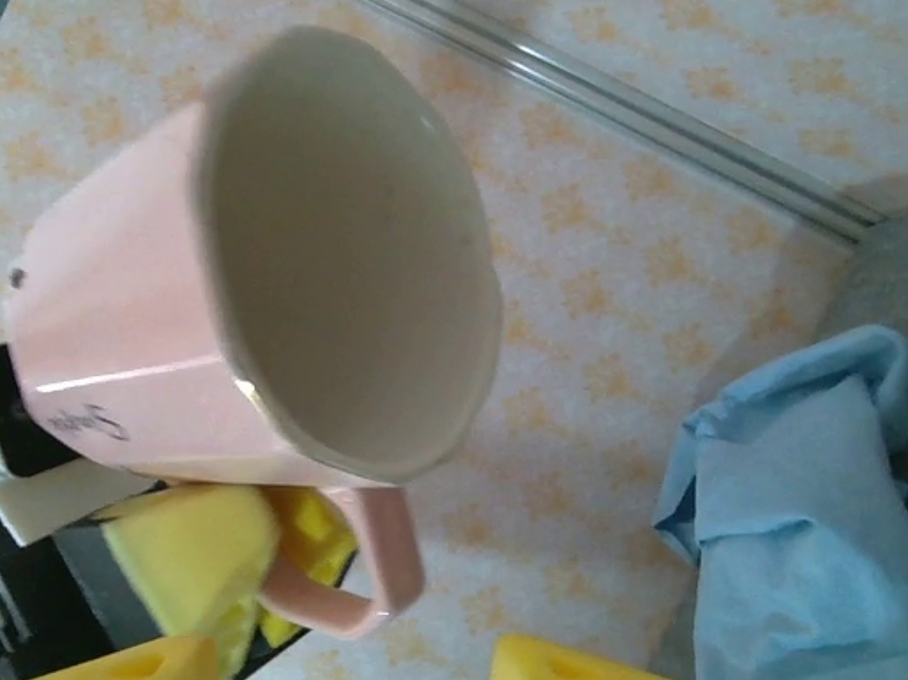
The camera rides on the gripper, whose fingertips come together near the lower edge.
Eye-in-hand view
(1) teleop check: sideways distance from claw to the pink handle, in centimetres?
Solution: 0.5 centimeters to the right
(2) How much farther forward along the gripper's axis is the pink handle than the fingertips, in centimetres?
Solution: 4.9 centimeters
